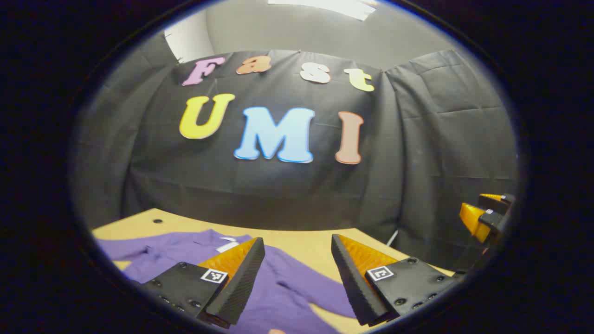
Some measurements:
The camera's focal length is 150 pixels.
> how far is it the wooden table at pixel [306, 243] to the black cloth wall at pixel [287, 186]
approximately 326mm
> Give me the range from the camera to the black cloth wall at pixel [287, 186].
approximately 729mm
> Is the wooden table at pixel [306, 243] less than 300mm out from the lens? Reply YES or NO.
NO
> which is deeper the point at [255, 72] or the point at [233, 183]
the point at [255, 72]
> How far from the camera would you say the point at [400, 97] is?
approximately 750mm
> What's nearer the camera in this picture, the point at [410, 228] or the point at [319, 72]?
the point at [410, 228]
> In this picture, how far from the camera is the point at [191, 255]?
approximately 287mm
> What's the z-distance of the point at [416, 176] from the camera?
approximately 643mm
